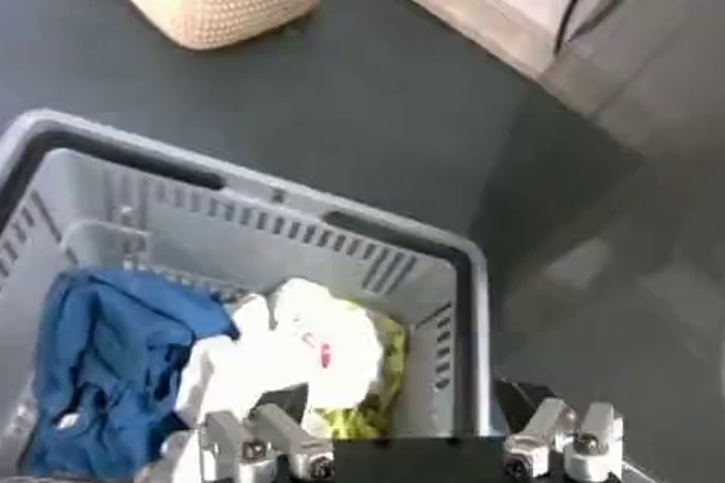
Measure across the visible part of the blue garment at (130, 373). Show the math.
Real span: about 20.3 cm
Opposite edges: (118, 478), (142, 271)
Span in the image = sqrt((142 - 118)^2 + (478 - 271)^2) = 208 px
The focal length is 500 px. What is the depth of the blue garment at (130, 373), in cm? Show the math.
Depth = focal length * real span / span in the image = 500 * 20.3 / 208 = 48.8 cm
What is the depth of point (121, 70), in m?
0.77
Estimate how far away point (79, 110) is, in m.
0.71
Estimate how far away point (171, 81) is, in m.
0.80
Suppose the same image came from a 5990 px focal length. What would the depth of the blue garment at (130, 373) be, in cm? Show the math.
Depth = focal length * real span / span in the image = 5990 * 20.3 / 208 = 584.6 cm
